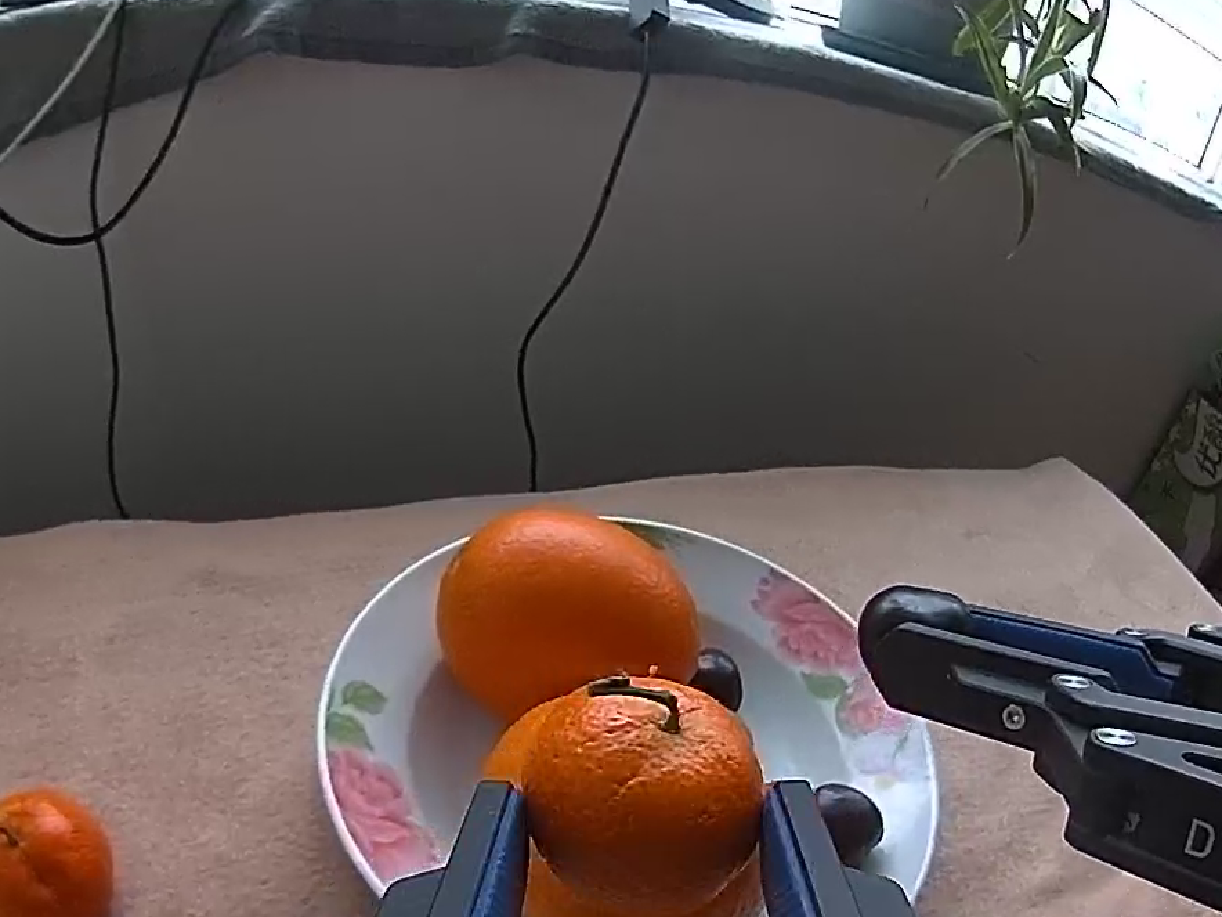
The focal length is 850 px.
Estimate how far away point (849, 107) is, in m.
0.427
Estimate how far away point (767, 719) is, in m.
0.276
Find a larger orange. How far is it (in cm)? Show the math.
Position in the image: (566, 609)
Endpoints: (438, 639), (678, 573)
Apparent size = √((678 − 438)² + (639 − 573)²) = 249 px
Physical size ≈ 6.9 cm
Distance from the camera = focal length × physical size / apparent size = 850 × 6.9 / 249 = 23.6 cm
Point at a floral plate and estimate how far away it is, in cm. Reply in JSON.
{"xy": [372, 761], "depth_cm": 21.6}
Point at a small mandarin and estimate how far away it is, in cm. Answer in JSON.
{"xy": [43, 865], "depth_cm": 16.3}
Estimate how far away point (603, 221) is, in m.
0.423
